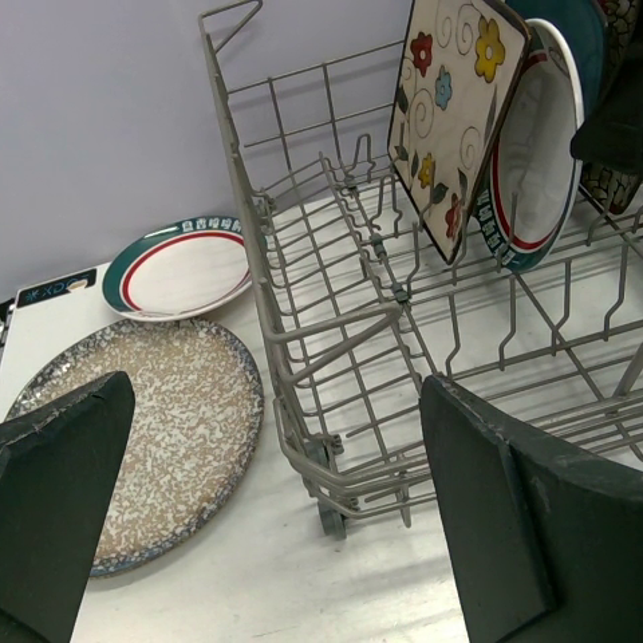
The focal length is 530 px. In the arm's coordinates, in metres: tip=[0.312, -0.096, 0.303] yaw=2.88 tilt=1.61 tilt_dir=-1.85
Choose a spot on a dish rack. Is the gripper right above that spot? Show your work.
Dish rack: pixel (592, 344)
Going straight down, the gripper lands at: (368, 626)
Gap right in the image ≈ 0.215 m
Gap up in the image ≈ 0.202 m
Image right, in the arm's axes = (cos(yaw), sin(yaw)) = (cos(2.88), sin(2.88)) = (-0.966, 0.259)
Image up, in the arm's axes = (-sin(yaw), cos(yaw)) = (-0.259, -0.966)
Move = gap right * image right + gap up * image up = 0.215 * (-0.966, 0.259) + 0.202 * (-0.259, -0.966) = (-0.260, -0.139) m
Target = tip + move = (0.312, -0.096) + (-0.260, -0.139) = (0.052, -0.235) m
Length of the move = sqrt((-0.260)^2 + (-0.139)^2) = 0.295 m
Lined up (within 0.02 m)? 0.295 >= 0.02, so no
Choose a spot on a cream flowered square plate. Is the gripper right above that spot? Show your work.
Cream flowered square plate: pixel (468, 46)
Going straight down, the gripper lands at: (368, 626)
Gap right in the image ≈ 0.137 m
Gap up in the image ≈ 0.367 m
Image right, in the arm's axes = (cos(yaw), sin(yaw)) = (cos(2.88), sin(2.88)) = (-0.966, 0.259)
Image up, in the arm's axes = (-sin(yaw), cos(yaw)) = (-0.259, -0.966)
Move = gap right * image right + gap up * image up = 0.137 * (-0.966, 0.259) + 0.367 * (-0.259, -0.966) = (-0.227, -0.319) m
Target = tip + move = (0.312, -0.096) + (-0.227, -0.319) = (0.085, -0.415) m
Length of the move = sqrt((-0.227)^2 + (-0.319)^2) = 0.392 m
Lined up (within 0.02 m)? 0.392 >= 0.02, so no
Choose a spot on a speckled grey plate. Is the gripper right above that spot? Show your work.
Speckled grey plate: pixel (193, 374)
Going straight down, the gripper lands at: (368, 626)
Gap right in the image ≈ -0.154 m
Gap up in the image ≈ 0.232 m
Image right, in the arm's axes = (cos(yaw), sin(yaw)) = (cos(2.88), sin(2.88)) = (-0.966, 0.259)
Image up, in the arm's axes = (-sin(yaw), cos(yaw)) = (-0.259, -0.966)
Move = gap right * image right + gap up * image up = -0.154 * (-0.966, 0.259) + 0.232 * (-0.259, -0.966) = (0.089, -0.264) m
Target = tip + move = (0.312, -0.096) + (0.089, -0.264) = (0.401, -0.360) m
Length of the move = sqrt(0.089^2 + (-0.264)^2) = 0.279 m
Lined up (within 0.02 m)? 0.279 >= 0.02, so no
